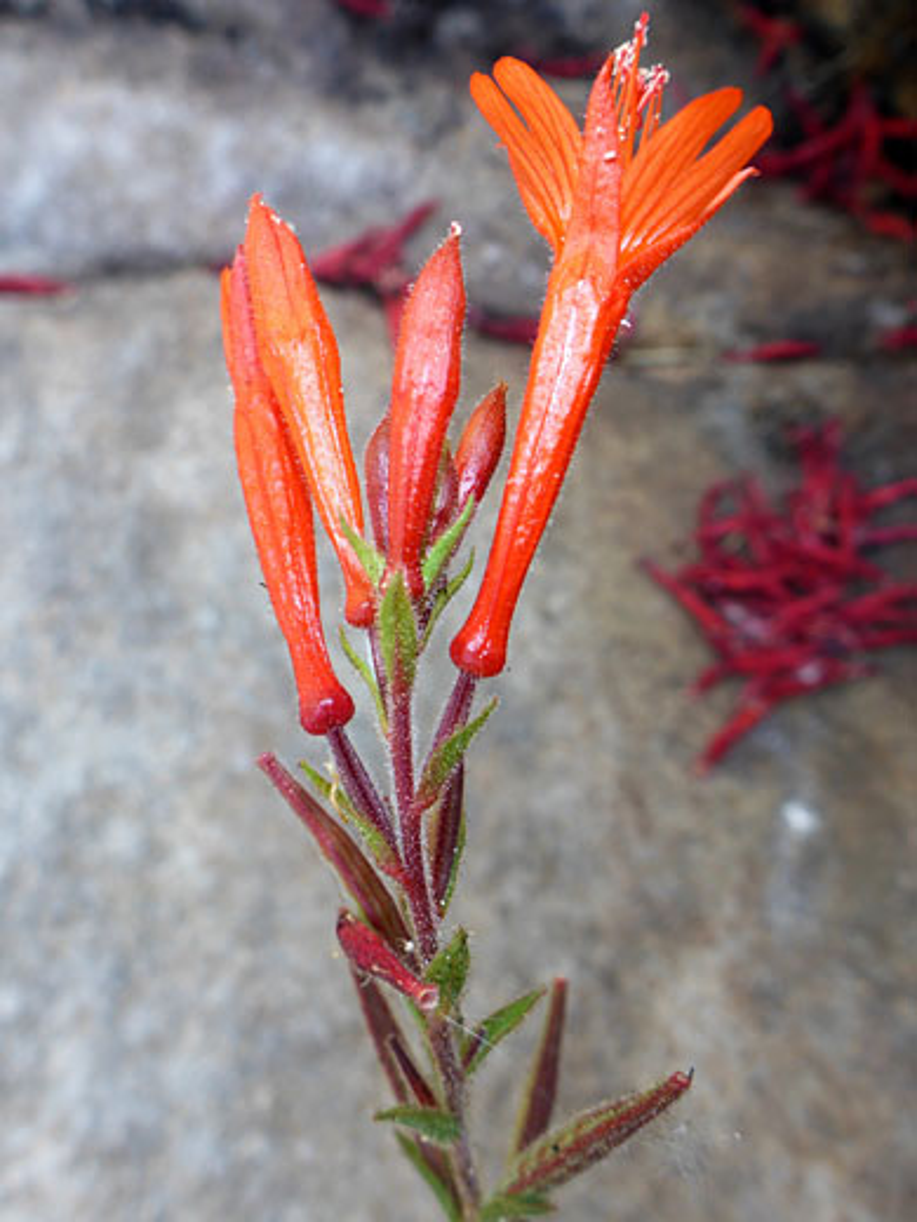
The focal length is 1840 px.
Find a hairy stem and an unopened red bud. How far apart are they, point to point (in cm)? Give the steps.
Hairy stem: pixel (459, 1112), depth ≈ 11.2 cm
Unopened red bud: pixel (422, 405), depth ≈ 10.1 cm
Gap in the image plane ≈ 4.2 cm
Depth gap = 11.2 − 10.1 = 1.1 cm
Straight-line distance = √(gap in the image plane² + depth gap²) = √(4.2² + 1.1²) = 4.3 cm
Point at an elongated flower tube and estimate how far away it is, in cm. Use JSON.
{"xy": [593, 266], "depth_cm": 10.3}
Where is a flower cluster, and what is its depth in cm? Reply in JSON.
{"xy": [419, 546], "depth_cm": 10.1}
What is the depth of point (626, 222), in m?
0.105
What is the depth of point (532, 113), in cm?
10.4
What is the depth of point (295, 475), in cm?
10.6
